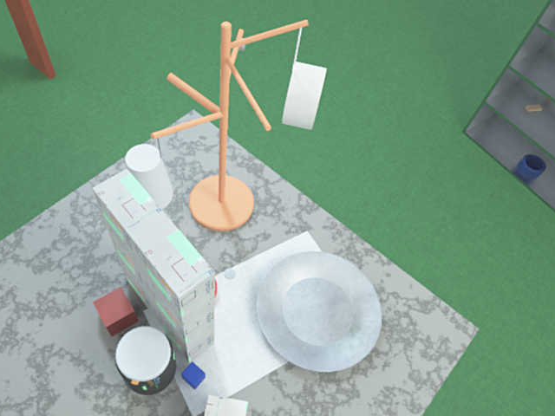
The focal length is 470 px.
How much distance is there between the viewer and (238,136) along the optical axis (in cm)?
208.8

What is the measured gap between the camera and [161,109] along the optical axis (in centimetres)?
212.4

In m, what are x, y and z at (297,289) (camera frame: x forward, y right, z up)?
(0.902, 0.037, -0.155)

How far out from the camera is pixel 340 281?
919 millimetres

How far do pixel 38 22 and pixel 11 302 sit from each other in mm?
2042

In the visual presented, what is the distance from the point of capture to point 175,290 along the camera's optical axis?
0.560 m

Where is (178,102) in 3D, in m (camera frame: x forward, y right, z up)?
(2.158, -0.461, 0.489)

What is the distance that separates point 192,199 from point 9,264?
367 mm

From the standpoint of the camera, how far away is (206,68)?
230.1 cm

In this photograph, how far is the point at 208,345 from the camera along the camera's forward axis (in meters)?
0.810

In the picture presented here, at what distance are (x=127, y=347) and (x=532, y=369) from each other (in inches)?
59.22

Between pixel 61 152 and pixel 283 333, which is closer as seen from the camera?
pixel 283 333

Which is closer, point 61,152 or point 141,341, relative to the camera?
point 141,341

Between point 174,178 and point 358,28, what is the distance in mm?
1957

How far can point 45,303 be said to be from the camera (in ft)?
2.732

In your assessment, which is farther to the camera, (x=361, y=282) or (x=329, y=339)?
(x=361, y=282)

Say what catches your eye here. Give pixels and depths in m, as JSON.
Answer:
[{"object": "block", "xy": [193, 375], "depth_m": 0.766}, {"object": "plate", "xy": [319, 311], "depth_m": 0.883}, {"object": "box", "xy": [159, 263], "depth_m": 0.577}]

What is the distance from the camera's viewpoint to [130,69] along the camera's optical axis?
2240 mm
